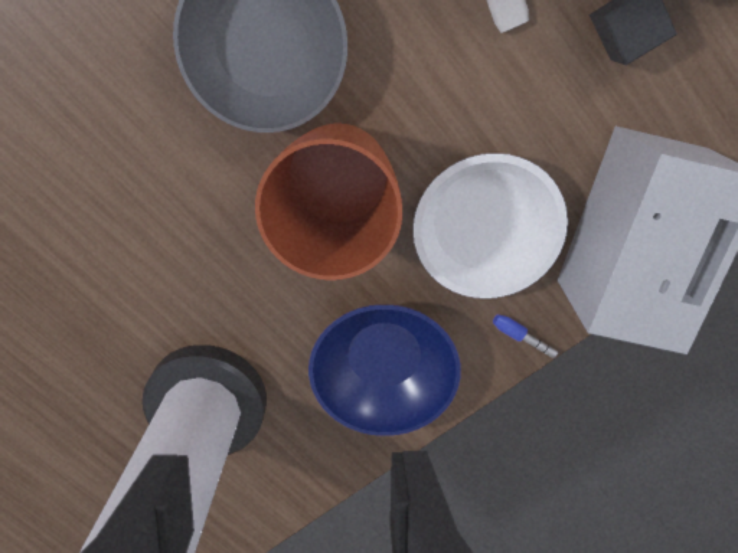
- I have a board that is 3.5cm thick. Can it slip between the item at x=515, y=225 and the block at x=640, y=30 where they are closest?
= Yes.
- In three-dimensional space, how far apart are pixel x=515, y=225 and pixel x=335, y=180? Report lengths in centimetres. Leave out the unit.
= 12.3
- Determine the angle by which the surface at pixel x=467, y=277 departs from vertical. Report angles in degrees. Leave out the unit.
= 31
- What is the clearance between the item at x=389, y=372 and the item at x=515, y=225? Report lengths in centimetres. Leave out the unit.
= 2.3
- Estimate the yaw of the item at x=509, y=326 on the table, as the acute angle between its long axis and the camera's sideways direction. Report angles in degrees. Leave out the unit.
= 32
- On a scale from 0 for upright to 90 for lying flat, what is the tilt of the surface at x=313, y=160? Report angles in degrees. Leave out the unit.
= 90
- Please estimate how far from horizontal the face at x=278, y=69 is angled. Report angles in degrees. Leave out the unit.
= 0
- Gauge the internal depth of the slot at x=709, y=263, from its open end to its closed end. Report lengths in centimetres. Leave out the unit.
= 1.5
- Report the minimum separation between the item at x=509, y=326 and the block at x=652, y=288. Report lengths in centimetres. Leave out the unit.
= 4.0
